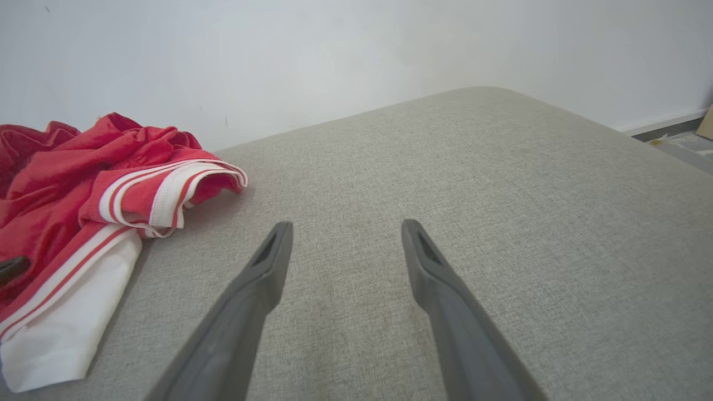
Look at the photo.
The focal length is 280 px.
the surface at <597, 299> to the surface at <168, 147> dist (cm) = 34.3
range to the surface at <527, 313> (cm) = 14.4
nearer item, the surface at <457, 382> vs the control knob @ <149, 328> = not found
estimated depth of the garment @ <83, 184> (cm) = 21.9
